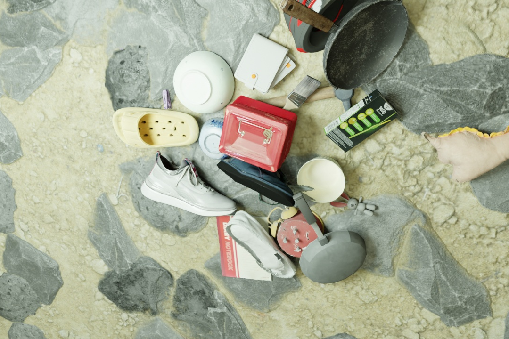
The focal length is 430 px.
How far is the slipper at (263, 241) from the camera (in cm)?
115.6
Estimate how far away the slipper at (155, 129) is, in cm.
111.9
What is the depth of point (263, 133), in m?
0.956
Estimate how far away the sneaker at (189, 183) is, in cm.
115.0
